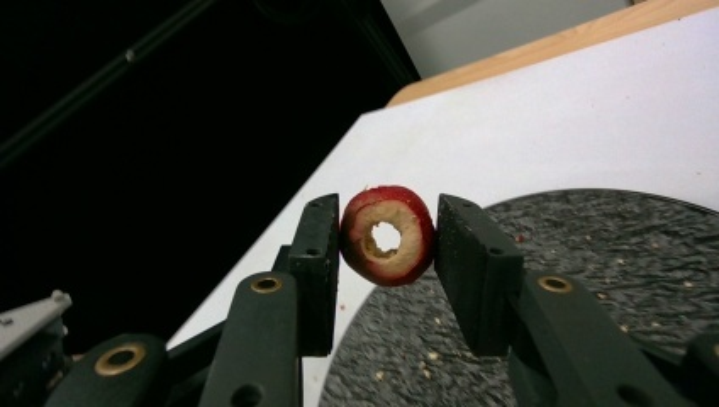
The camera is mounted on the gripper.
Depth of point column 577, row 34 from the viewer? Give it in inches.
14.7 inches

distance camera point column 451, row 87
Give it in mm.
474 millimeters

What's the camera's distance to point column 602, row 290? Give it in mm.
159 millimeters

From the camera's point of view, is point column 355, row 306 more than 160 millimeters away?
Yes

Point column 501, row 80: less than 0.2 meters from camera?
No

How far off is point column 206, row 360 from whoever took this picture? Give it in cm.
6.5 centimeters

